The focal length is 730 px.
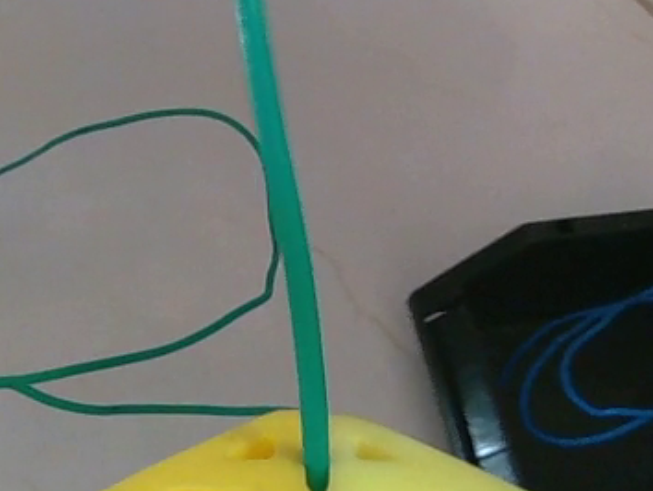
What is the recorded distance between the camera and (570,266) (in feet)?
1.026

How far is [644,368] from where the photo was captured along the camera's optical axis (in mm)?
349

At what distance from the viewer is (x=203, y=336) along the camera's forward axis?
341 mm

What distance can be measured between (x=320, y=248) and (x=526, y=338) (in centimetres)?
10.9

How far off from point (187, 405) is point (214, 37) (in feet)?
0.767

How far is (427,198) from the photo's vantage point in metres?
0.393

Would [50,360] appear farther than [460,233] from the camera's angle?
No

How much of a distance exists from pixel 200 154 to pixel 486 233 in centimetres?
16.0

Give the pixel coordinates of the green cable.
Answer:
[255, 83]

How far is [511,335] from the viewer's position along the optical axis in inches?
13.79

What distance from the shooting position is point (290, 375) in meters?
0.335

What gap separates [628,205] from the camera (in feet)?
1.322

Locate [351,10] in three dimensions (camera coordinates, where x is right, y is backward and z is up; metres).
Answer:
(0.016, -0.469, 0.155)

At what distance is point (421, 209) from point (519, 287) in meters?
0.086

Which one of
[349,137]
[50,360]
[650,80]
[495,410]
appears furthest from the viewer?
[650,80]

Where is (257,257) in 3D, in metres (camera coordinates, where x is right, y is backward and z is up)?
(-0.035, -0.365, -0.006)

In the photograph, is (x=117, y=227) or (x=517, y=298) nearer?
(x=517, y=298)

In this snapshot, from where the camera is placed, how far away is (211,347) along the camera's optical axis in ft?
1.111
